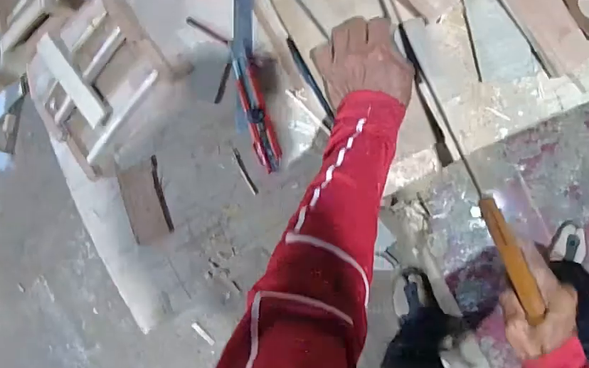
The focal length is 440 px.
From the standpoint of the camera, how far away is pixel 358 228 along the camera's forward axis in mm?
365

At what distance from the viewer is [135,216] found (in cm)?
60.2

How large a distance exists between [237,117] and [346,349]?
35.1 cm

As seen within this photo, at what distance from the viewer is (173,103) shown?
0.580 metres

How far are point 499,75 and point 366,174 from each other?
22.1cm

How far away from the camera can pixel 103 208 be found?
618 millimetres

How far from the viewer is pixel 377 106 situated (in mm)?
436

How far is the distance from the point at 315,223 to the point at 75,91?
1.405ft

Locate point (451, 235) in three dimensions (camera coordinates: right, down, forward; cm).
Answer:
(40.0, 12.8, 106.3)

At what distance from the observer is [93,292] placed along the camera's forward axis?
1524 mm

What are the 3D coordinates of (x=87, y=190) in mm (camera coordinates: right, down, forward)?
(-322, -7, 622)

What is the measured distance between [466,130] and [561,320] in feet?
0.811

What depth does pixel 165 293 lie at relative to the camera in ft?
1.960

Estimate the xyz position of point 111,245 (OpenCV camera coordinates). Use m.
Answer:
(-0.280, 0.075, 0.617)

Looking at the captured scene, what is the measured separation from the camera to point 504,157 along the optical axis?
3.423 ft

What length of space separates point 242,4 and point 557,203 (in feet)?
3.007

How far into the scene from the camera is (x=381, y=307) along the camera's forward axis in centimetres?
123.7

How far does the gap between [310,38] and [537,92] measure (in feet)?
0.909
